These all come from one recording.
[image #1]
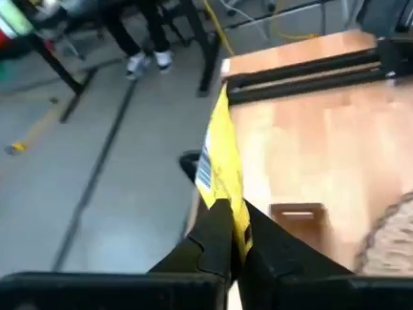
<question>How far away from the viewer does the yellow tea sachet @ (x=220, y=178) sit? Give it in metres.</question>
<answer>approximately 0.11 metres</answer>
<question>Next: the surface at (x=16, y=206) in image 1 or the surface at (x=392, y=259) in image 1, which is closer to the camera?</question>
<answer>the surface at (x=392, y=259) in image 1</answer>
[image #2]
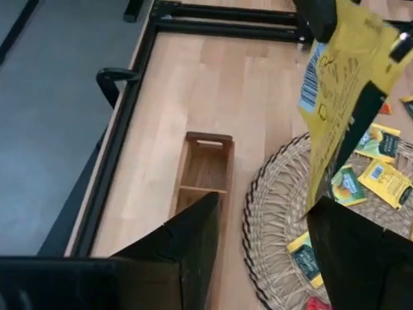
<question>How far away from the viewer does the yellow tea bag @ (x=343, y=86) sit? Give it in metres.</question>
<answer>approximately 0.09 metres</answer>
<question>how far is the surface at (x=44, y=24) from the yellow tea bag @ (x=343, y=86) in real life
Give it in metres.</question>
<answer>approximately 2.30 metres</answer>
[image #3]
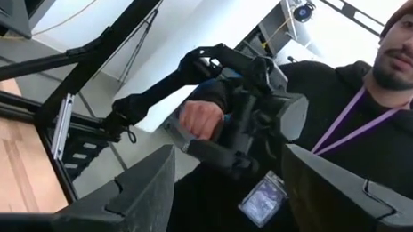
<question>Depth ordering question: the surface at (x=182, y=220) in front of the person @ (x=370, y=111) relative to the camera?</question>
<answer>nope</answer>
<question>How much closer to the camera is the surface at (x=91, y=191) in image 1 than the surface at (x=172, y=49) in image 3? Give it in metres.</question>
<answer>1.12 metres</answer>
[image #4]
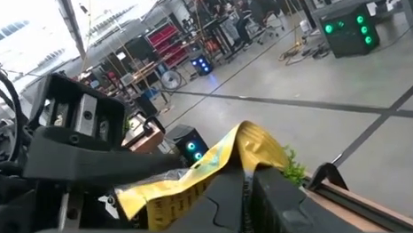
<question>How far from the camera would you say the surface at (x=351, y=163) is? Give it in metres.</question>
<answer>approximately 1.81 metres</answer>
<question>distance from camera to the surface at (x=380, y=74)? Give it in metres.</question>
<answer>approximately 2.54 metres</answer>
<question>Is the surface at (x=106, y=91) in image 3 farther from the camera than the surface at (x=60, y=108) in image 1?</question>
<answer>yep</answer>
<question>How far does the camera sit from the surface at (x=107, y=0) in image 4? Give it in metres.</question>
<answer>approximately 4.80 metres</answer>
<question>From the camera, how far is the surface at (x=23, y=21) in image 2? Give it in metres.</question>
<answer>approximately 1.95 metres</answer>
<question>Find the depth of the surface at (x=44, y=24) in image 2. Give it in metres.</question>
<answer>approximately 1.93 metres</answer>
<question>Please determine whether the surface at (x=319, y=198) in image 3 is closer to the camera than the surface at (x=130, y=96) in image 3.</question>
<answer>yep</answer>
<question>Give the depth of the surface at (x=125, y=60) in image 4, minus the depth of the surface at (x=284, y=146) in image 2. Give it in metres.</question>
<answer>4.60 metres</answer>
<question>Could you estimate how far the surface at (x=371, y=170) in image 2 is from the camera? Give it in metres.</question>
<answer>approximately 0.43 metres</answer>
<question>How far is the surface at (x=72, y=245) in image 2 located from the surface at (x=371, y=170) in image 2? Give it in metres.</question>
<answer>approximately 0.47 metres</answer>
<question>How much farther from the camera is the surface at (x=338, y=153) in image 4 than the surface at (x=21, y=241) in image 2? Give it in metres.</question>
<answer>0.71 metres</answer>
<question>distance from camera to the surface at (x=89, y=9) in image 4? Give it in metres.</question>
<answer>approximately 4.76 metres</answer>
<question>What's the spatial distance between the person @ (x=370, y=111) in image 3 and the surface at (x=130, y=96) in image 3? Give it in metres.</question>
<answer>approximately 0.64 metres</answer>
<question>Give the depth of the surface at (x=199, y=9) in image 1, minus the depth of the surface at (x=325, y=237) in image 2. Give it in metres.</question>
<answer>2.52 metres</answer>
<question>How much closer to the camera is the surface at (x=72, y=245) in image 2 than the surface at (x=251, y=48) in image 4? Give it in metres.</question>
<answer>5.30 metres</answer>
